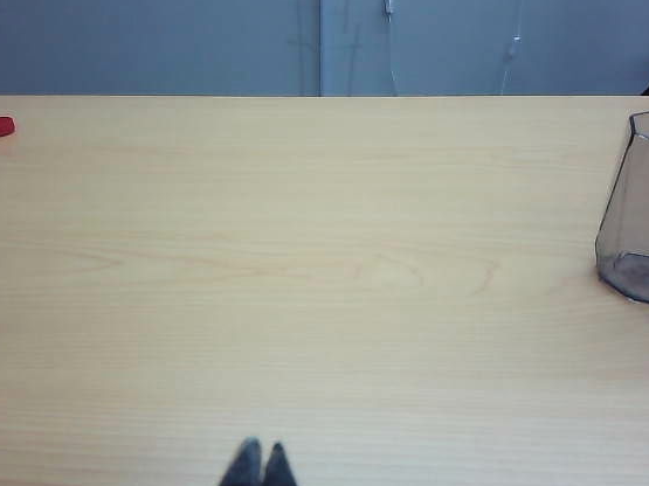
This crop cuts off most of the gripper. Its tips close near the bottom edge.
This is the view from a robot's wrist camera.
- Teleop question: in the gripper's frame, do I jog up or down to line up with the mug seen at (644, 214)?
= down
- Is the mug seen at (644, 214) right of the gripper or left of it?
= right
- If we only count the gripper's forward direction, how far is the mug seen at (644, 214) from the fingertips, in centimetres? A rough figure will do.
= 22
